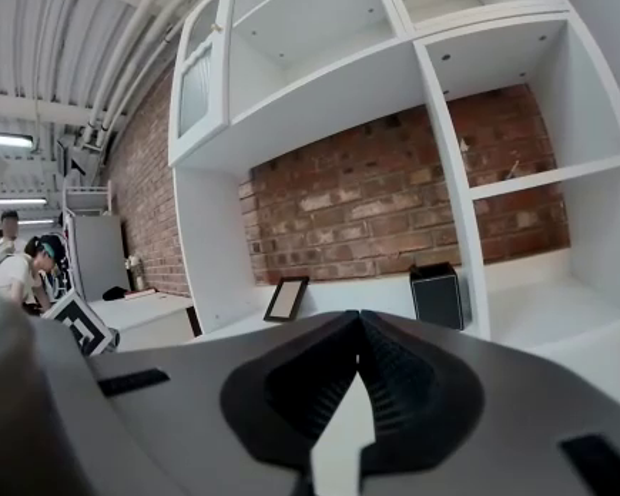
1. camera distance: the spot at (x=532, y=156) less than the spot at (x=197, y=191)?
Yes.
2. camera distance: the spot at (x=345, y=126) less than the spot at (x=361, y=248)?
Yes.
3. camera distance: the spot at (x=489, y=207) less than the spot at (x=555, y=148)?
No.
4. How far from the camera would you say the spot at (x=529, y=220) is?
Roughly 35.6 cm.
